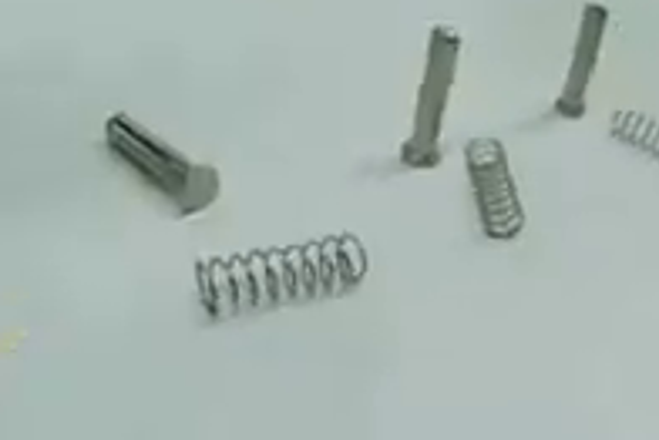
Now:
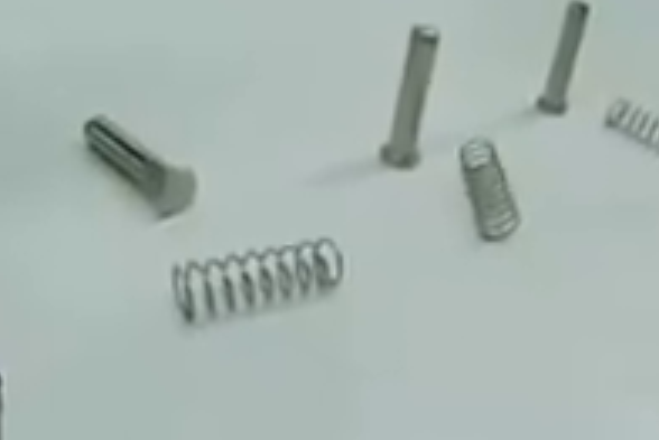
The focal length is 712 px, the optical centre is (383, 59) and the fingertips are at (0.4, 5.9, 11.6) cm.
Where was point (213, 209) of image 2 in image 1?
[235, 206]
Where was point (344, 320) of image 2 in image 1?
[364, 316]
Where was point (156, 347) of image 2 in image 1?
[175, 341]
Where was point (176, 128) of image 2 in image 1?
[196, 126]
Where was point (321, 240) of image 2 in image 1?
[344, 236]
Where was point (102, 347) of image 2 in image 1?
[120, 341]
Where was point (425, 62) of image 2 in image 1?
[447, 62]
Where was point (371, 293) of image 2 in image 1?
[392, 289]
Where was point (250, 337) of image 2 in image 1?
[271, 332]
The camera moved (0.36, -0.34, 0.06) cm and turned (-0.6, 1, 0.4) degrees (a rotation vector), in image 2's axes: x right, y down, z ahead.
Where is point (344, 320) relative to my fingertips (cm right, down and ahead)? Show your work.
In image 1: (364, 316)
Lens distortion: too large to triangulate
Depth: about 20.7 cm
Right of the camera: about -1.2 cm
Down from the camera: about 8.0 cm
Offset = (right, down, depth) - fingertips = (-1.2, 8.0, 20.7) - (0.4, 5.9, 11.6) = (-1.6, 2.1, 9.1) cm
Is that point where the fingertips would close? no
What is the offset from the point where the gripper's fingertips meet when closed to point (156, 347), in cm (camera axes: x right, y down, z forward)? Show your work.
In image 1: (175, 341)
Lens distortion: too large to triangulate
Depth: about 18.2 cm
Right of the camera: about -6.4 cm
Down from the camera: about 8.1 cm
Offset = (right, down, depth) - fingertips = (-6.4, 8.1, 18.2) - (0.4, 5.9, 11.6) = (-6.8, 2.2, 6.6) cm
Is that point where the fingertips would close? no
